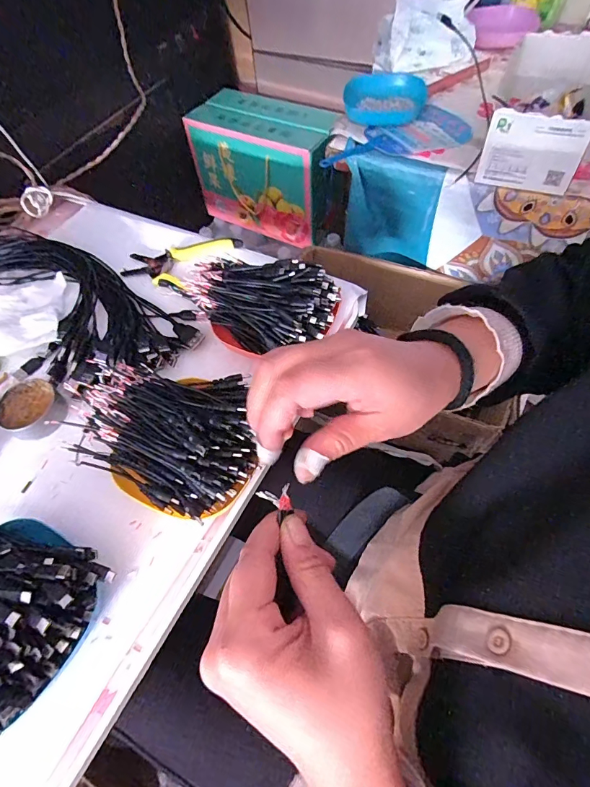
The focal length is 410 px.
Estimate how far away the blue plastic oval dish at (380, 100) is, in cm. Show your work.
Edges: (342, 98), (428, 98)
Physical size ≈ 14.8 cm
Size in the image = 428 - 342 = 86 px
Distance = focal length * physical size / size in the image = 410 * 14.8 / 86 = 70.6 cm
